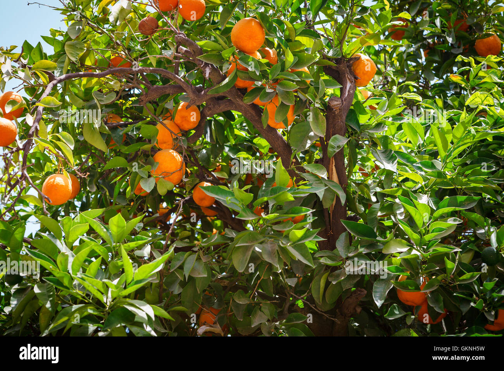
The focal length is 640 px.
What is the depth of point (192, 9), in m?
1.327
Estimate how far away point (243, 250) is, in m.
1.203
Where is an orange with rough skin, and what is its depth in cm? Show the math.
Position in the image: (241, 68)
Edges: (236, 87), (247, 53)
Size in pixels = sqrt((247 - 236)^2 + (87 - 53)^2) = 36 px
Physical size: about 7.4 cm
Distance = focal length * physical size / size in pixels = 640 * 7.4 / 36 = 131.6 cm
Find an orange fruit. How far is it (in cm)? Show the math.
Position in the image: (169, 166)
Edges: (159, 151), (178, 182)
Size in pixels = sqrt((178 - 159)^2 + (182 - 151)^2) = 36 px
Physical size: about 8.0 cm
Distance = focal length * physical size / size in pixels = 640 * 8.0 / 36 = 142.2 cm
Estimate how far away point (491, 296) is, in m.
1.245
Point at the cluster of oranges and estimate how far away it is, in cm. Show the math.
Position in the image: (418, 301)
Edges: (399, 277), (437, 323)
Size in pixels = sqrt((437 - 399)^2 + (323 - 277)^2) = 60 px
Physical size: about 12.1 cm
Distance = focal length * physical size / size in pixels = 640 * 12.1 / 60 = 129.1 cm
